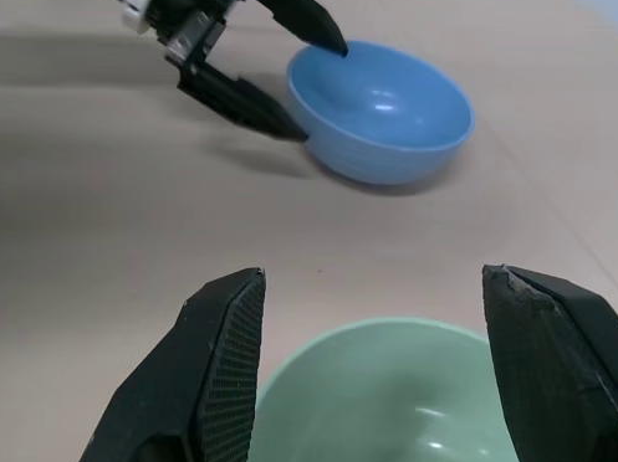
Question: Estimate the camera's range to pixel (228, 442). Measure in inches.
Answer: 2.8 inches

Question: Would you say pixel (320, 37) sits under 30 inches away from the camera? Return a boolean.
Answer: True

Question: depth from camera for pixel (326, 196)
Measure in inches.
Answer: 13.0 inches

Question: What's the camera's distance to pixel (355, 155) in inches?
Answer: 12.1 inches

Question: What's the camera depth reading for pixel (157, 29) in inches?
Answer: 11.1 inches

